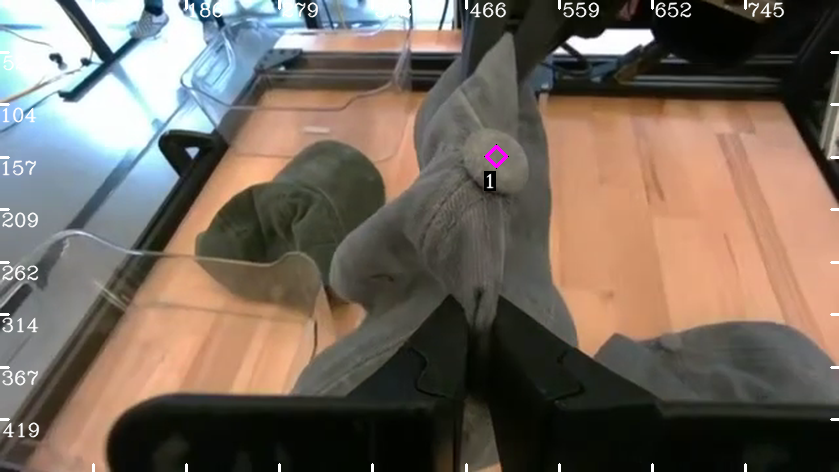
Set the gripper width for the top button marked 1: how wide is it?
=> 0.8 inches
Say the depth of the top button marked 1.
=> 4.4 inches
